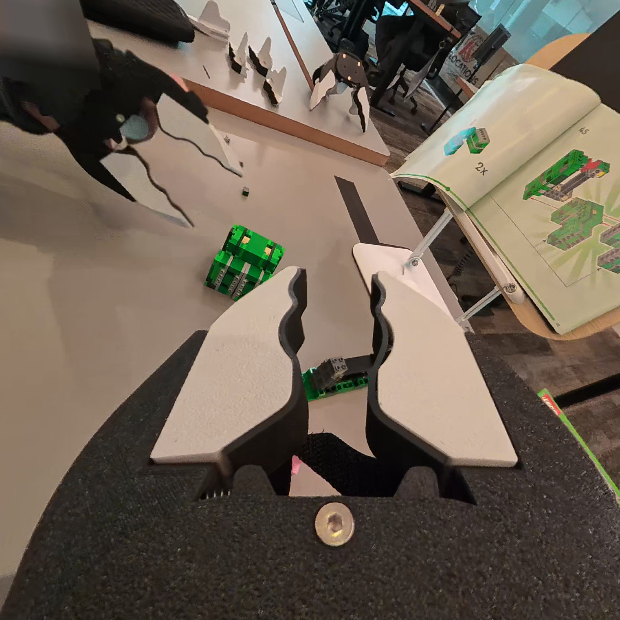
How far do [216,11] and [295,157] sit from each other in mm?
339

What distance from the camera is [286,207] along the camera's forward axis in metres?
0.53

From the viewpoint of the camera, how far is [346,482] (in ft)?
0.69

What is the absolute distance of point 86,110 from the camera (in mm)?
268

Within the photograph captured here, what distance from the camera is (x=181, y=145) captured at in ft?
1.64

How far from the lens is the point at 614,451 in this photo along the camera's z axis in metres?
1.74

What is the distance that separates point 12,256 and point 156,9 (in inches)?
19.82

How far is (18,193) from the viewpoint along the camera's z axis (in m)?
0.35

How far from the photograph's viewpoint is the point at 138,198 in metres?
0.32

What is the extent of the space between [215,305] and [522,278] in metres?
0.35

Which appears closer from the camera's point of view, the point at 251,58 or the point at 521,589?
the point at 521,589

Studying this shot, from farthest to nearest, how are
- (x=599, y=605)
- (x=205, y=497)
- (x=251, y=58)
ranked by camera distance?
(x=251, y=58) → (x=205, y=497) → (x=599, y=605)

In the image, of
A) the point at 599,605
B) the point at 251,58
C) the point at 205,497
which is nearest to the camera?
the point at 599,605

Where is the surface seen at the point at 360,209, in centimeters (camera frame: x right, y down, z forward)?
(10.5, -20.0, 63.0)

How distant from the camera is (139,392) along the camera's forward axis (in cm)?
7.9

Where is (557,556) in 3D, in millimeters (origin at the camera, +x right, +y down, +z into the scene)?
(37, 37, 48)

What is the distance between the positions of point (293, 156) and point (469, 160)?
359 millimetres

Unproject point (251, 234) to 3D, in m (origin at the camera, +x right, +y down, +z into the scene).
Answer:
(-0.062, -0.086, 0.368)

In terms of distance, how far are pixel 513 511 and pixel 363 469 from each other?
0.562 ft

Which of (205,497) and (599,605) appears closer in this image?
(599,605)

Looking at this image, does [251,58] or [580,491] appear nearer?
[580,491]

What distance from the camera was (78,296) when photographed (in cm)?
32.3

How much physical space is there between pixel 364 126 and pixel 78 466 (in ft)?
2.81
